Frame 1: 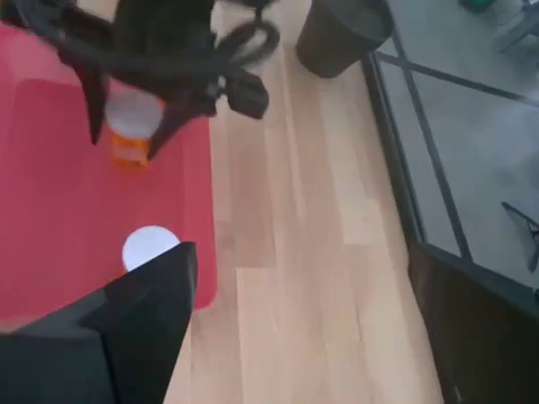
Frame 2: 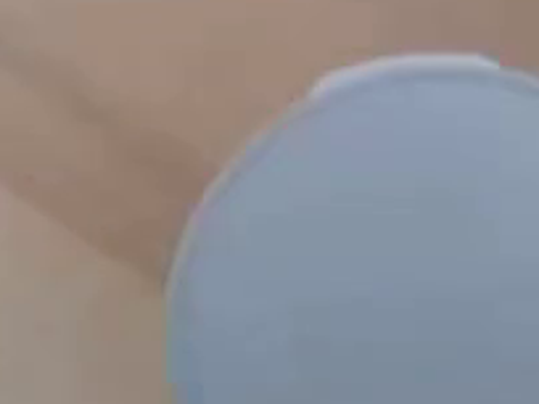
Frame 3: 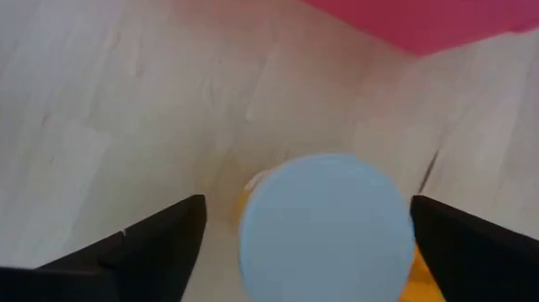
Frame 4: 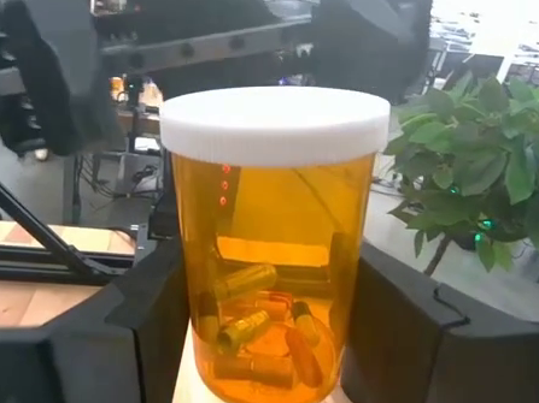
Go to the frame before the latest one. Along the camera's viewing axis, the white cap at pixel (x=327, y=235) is 6.8 cm out.
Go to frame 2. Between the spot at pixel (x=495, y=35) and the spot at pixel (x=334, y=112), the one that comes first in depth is the spot at pixel (x=334, y=112).
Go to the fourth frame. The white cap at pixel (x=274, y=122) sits 6.9 cm from the camera.
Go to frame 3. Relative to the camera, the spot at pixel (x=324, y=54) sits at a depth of 14.3 cm.
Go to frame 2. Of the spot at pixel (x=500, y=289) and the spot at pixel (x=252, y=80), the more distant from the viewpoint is the spot at pixel (x=252, y=80).
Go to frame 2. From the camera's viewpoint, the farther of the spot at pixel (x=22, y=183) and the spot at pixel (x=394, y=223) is the spot at pixel (x=22, y=183).
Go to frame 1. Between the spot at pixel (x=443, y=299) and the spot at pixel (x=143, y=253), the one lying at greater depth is the spot at pixel (x=143, y=253).
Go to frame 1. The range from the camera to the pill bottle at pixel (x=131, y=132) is 28.6 cm.
